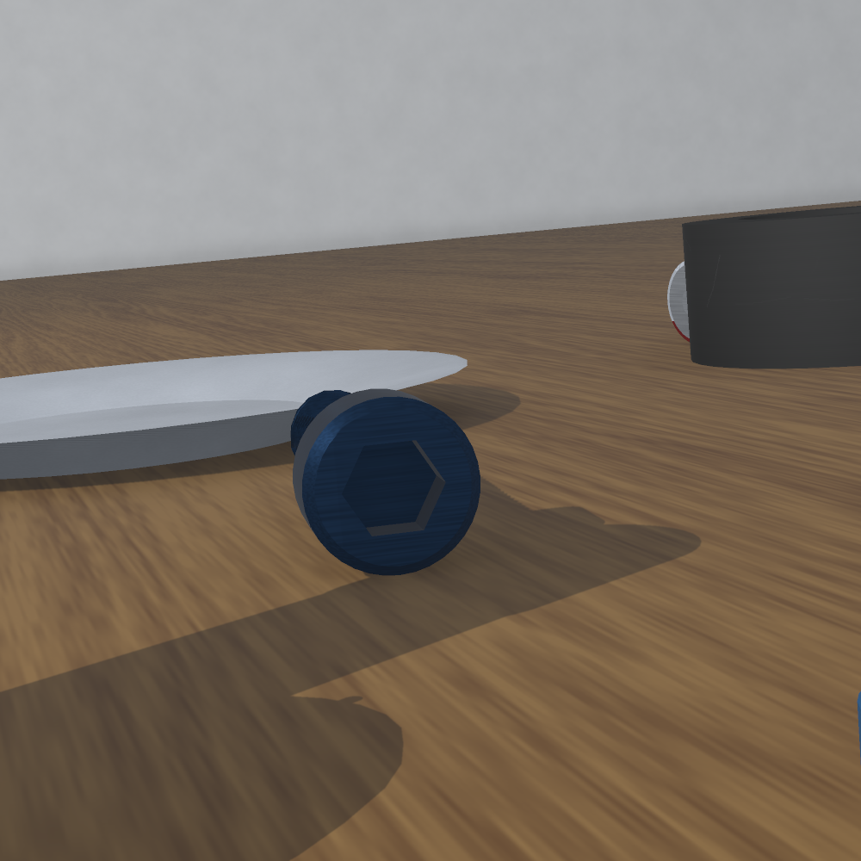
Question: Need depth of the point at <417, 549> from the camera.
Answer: around 0.300 m

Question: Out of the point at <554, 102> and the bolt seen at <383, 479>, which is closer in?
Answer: the bolt seen at <383, 479>

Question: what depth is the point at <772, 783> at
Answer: around 0.183 m

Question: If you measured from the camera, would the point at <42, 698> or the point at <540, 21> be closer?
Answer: the point at <42, 698>

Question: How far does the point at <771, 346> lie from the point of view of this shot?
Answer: around 0.570 m

